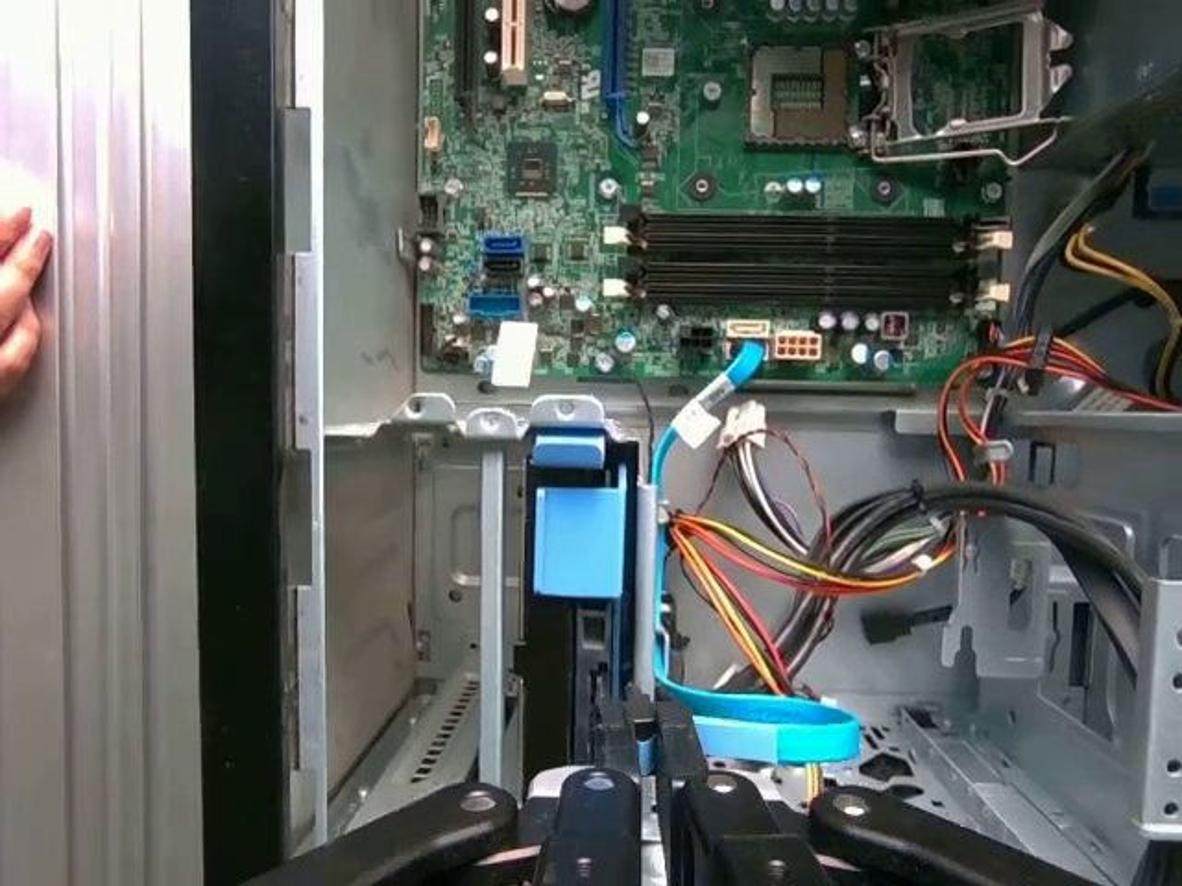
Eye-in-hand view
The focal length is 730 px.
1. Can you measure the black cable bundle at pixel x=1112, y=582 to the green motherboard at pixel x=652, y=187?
About 21.6 centimetres.
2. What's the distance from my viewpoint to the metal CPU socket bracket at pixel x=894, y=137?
About 29.4 centimetres.
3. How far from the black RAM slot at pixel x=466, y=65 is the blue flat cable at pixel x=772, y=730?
About 27.7 centimetres.
